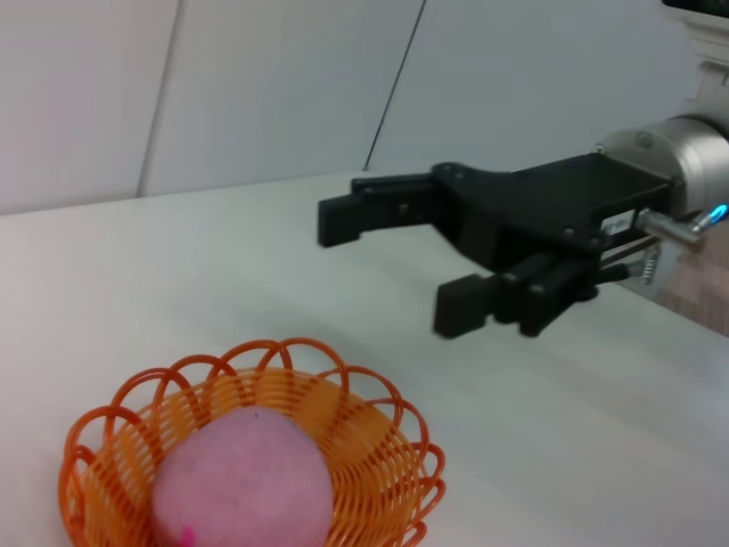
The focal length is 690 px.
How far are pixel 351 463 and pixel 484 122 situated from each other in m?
0.615

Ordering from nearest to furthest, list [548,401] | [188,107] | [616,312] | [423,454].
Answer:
[423,454], [548,401], [188,107], [616,312]

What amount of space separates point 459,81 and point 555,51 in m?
0.114

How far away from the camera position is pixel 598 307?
0.694 metres

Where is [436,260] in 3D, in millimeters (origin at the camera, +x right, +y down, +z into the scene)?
(76, -16, 660)

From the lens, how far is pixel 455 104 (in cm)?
85.1

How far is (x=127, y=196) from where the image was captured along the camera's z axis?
544 mm

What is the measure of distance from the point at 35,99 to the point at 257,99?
0.762 feet

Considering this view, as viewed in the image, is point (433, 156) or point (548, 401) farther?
point (433, 156)

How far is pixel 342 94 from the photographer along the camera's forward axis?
764 millimetres

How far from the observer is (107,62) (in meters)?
0.470

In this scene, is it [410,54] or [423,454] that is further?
[410,54]

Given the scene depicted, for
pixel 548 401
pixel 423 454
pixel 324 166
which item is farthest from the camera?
pixel 324 166

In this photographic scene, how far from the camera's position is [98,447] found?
0.289 meters

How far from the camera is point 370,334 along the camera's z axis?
0.468 metres

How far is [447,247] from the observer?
0.708m

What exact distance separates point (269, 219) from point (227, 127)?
0.295ft

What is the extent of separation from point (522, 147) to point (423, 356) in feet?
1.461

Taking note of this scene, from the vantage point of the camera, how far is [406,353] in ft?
1.511

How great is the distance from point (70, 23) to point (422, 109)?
51.1 centimetres

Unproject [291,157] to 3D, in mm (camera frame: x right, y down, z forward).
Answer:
(-70, -126, 732)

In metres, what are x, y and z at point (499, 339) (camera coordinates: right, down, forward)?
(0.110, 0.048, 0.536)

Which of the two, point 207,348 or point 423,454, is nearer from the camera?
point 423,454
